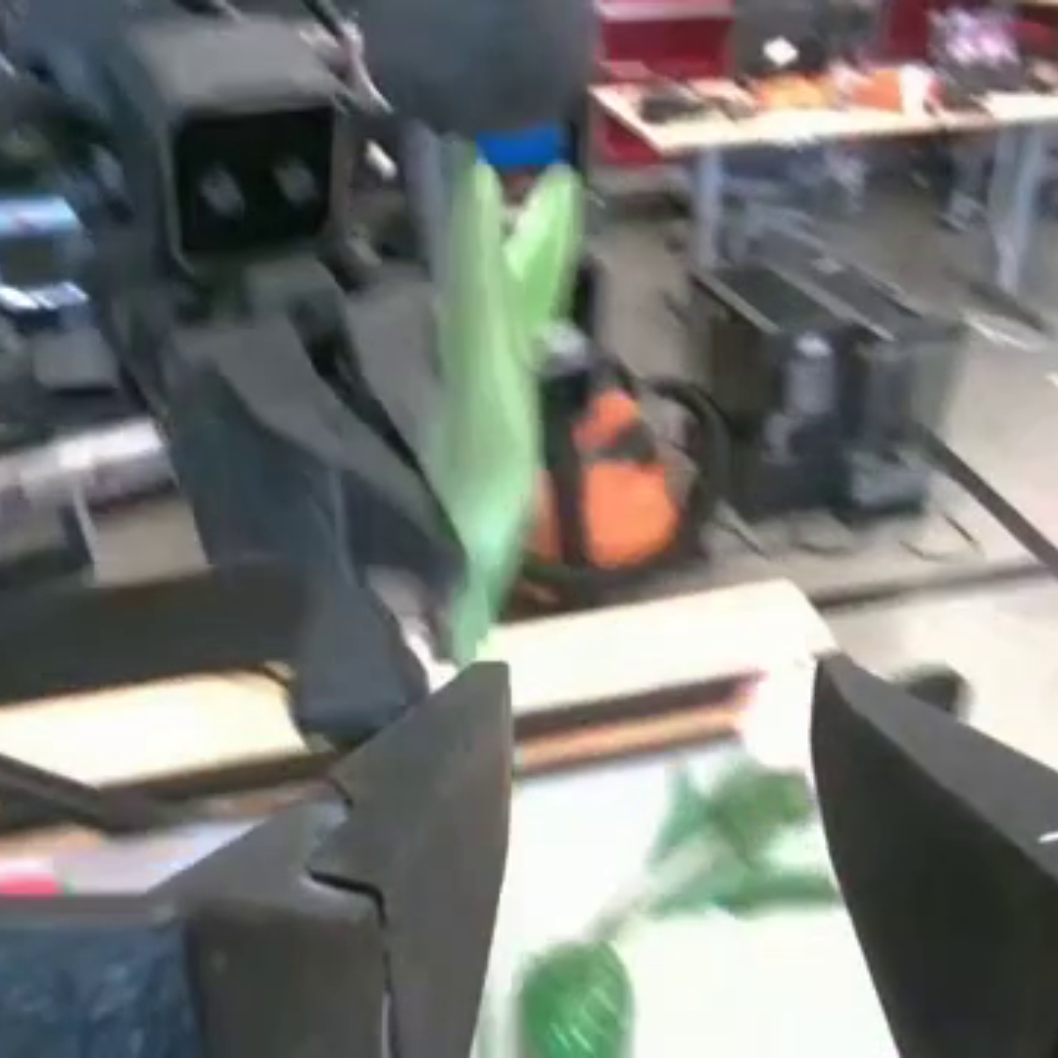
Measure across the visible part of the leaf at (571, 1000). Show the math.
True size ≈ 6.3 cm
Endpoints: (518, 1000), (633, 1000)
Apparent size = 633 - 518 = 115 px
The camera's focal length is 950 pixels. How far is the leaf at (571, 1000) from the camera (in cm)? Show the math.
Depth = focal length · true size / apparent size = 950 · 6.3 / 115 = 52.0 cm
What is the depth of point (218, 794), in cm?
67.5
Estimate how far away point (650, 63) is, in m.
3.547
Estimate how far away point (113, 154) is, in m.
0.234
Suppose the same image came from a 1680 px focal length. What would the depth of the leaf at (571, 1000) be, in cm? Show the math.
Depth = focal length · true size / apparent size = 1680 · 6.3 / 115 = 92.0 cm
